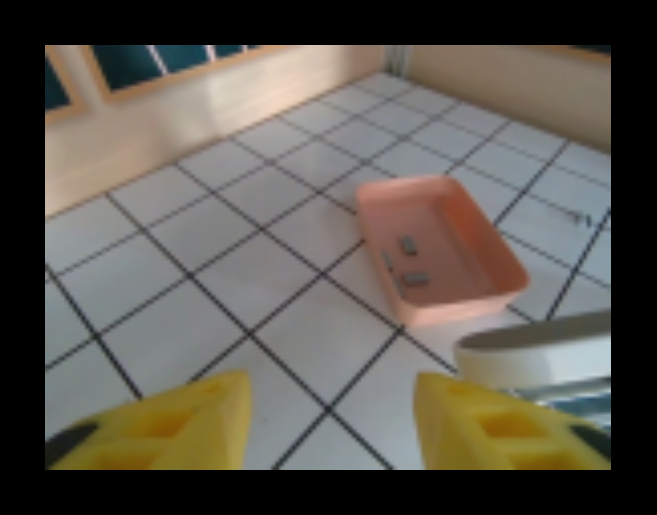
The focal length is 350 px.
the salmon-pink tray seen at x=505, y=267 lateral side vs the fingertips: right
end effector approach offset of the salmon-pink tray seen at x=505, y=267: 0.242 m
